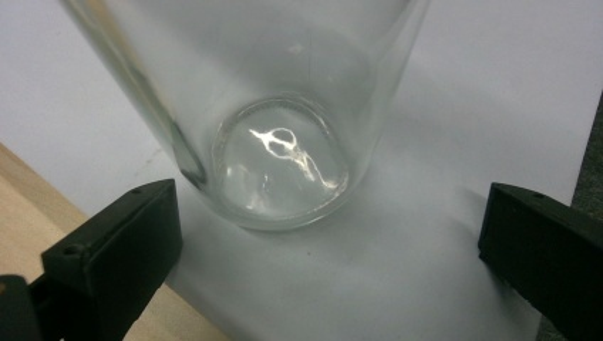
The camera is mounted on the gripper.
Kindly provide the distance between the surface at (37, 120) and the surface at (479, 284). Approx. 16.8cm
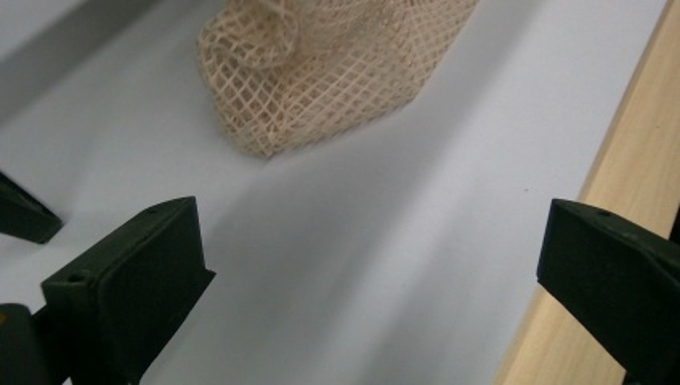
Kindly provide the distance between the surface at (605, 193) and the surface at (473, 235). Approx. 8.4cm
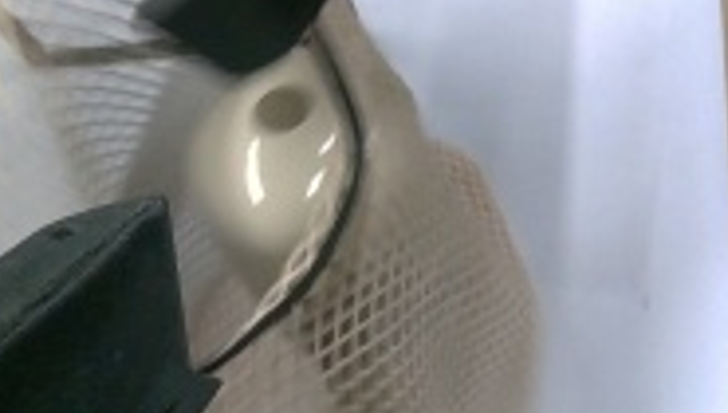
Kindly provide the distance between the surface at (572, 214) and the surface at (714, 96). Approx. 9.0cm
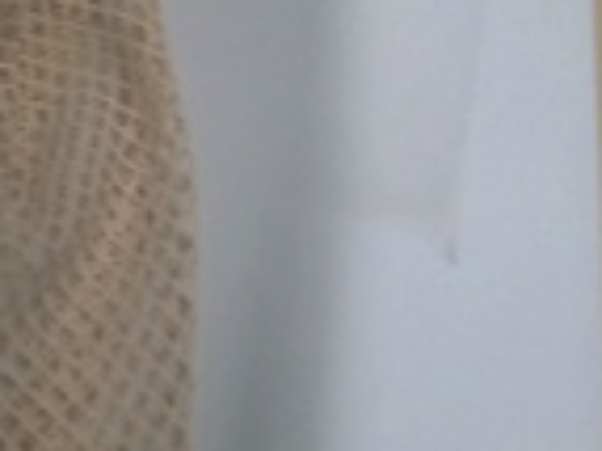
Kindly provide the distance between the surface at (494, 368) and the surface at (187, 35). Approx. 11.6cm
